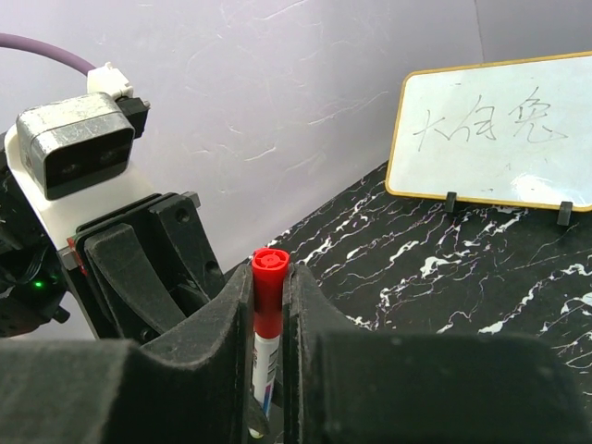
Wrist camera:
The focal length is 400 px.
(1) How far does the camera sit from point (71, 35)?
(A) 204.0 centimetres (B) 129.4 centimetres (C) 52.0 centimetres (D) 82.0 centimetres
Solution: C
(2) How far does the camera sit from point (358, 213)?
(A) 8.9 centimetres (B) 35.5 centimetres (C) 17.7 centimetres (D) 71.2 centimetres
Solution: D
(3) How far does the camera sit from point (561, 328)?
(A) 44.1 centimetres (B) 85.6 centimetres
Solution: A
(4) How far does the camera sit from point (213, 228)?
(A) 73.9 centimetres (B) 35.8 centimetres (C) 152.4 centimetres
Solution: A
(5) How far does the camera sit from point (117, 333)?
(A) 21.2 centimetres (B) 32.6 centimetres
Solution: A
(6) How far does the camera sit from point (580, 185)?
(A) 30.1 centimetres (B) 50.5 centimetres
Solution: B
